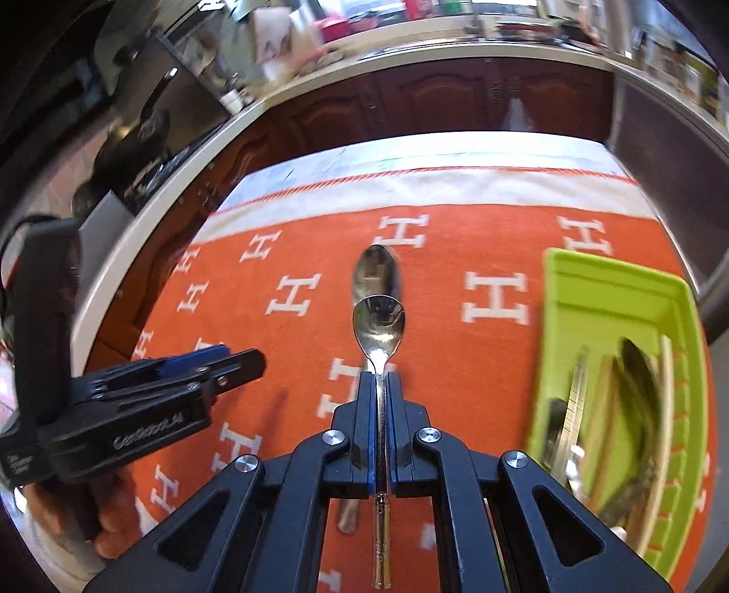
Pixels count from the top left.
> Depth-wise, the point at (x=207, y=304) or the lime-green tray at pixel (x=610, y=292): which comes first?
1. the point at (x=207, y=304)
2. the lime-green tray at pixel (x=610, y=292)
2
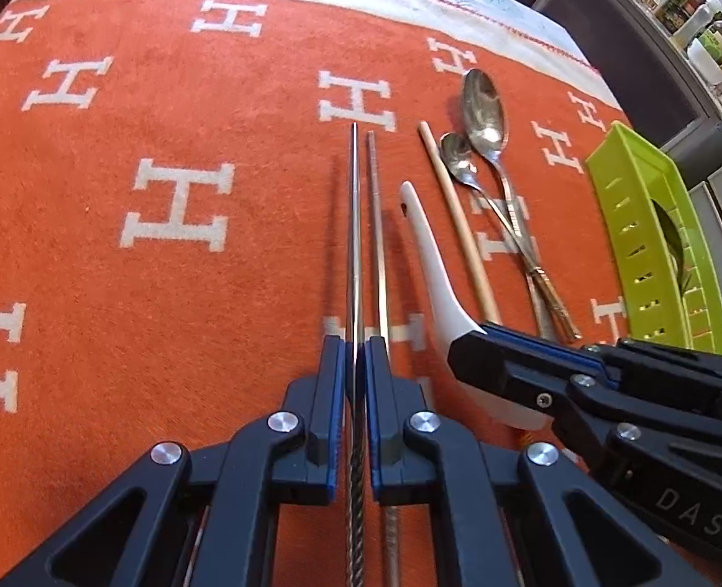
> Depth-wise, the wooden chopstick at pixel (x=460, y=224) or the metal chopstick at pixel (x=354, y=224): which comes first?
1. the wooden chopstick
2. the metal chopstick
2
